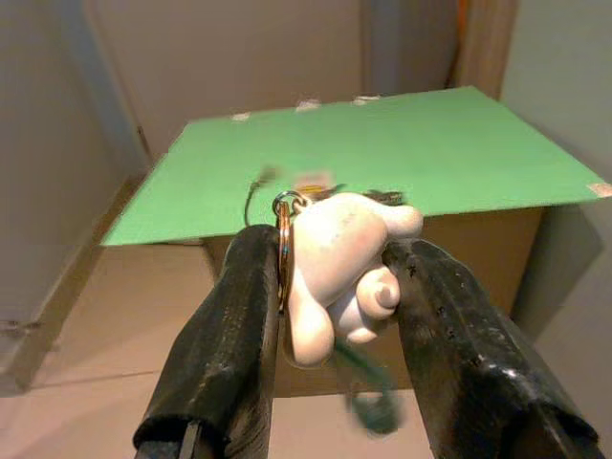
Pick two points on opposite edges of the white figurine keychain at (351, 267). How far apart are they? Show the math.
Physical size ≈ 3.8 cm
Endpoints: (345, 194), (359, 342)
Size in pixels = √((359 − 345)² + (342 − 194)²) = 149 px
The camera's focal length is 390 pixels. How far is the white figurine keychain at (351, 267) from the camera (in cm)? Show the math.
Distance from the camera = focal length × physical size ÷ size in pixels = 390 × 3.8 ÷ 149 = 9.9 cm
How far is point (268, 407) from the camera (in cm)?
6.8
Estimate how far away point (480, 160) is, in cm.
53.7
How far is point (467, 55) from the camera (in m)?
1.054
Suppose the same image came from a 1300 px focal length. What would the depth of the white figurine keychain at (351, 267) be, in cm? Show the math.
Distance from the camera = focal length × physical size ÷ size in pixels = 1300 × 3.8 ÷ 149 = 33.2 cm
